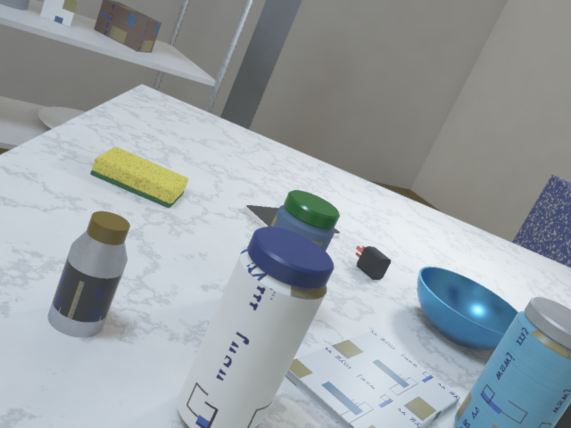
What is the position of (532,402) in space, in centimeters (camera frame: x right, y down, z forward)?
(21.8, 16.7, 53.8)

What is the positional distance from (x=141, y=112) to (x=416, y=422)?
789 millimetres

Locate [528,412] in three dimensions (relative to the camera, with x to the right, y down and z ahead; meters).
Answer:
(0.216, 0.176, 0.541)

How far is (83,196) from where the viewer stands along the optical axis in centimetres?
73.1

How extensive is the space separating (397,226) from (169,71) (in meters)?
0.66

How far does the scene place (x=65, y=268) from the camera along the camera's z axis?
1.597ft

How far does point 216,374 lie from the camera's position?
0.43 m

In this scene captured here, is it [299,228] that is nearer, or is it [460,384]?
[299,228]

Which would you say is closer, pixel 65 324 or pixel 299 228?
pixel 65 324

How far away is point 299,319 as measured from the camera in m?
0.42

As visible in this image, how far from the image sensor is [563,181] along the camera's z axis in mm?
2467

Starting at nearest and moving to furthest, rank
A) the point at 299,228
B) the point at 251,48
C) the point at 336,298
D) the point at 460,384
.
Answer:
the point at 299,228 < the point at 460,384 < the point at 336,298 < the point at 251,48

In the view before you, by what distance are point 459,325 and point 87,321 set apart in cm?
43.8

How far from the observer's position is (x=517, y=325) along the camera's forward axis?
556 millimetres

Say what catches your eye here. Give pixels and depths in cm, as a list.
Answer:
- bowl (465,303): 86.2 cm
- sponge (139,176): 79.0 cm
- plug (372,262): 85.7 cm
- bottle (90,276): 47.8 cm

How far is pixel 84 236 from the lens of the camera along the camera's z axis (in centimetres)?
48.1

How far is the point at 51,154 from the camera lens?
0.80m

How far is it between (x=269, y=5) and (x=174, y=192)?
1507 mm
